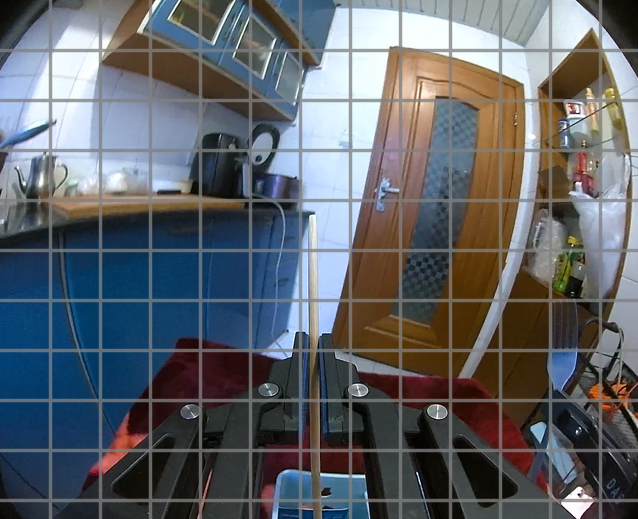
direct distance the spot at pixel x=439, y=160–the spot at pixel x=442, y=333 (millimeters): 953
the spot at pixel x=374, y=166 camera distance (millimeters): 1255
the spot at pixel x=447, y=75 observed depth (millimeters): 1017
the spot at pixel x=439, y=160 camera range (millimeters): 1146
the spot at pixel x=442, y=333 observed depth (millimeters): 1273
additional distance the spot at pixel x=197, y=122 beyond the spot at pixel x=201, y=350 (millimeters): 660
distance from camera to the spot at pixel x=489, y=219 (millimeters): 1105
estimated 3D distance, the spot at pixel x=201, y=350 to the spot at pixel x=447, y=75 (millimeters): 1660
